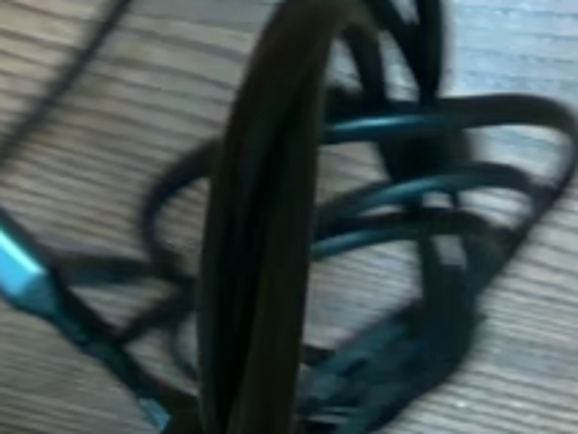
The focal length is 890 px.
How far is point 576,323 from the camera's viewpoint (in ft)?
0.919

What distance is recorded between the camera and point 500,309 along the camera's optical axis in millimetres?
279

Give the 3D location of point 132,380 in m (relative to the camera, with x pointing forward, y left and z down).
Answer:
(0.281, 0.049, 0.051)

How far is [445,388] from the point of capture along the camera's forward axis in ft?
0.925

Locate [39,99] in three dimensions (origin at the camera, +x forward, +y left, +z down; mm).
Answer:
(271, 78, -37)

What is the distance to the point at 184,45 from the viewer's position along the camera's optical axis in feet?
0.884

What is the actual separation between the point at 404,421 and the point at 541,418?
0.042m

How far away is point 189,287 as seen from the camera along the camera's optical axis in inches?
10.91

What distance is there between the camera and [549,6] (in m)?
0.269

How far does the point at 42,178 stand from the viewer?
10.77 inches

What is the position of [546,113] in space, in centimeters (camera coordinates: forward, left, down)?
(27.1, -7.8, -3.2)

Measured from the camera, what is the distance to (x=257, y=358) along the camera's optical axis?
7.6 cm

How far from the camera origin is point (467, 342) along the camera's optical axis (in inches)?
10.99
